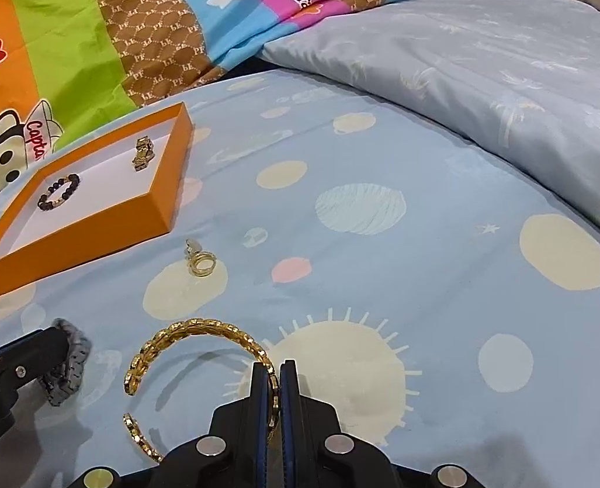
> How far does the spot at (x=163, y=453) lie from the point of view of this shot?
4.6 in.
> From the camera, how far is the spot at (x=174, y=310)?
6.8 in.
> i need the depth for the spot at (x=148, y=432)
5.0 in.
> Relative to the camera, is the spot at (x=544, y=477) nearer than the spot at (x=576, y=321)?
Yes.
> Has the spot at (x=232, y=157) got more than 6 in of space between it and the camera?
Yes.
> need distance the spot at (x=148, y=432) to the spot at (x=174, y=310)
2.5 in.
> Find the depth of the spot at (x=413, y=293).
6.0 in.
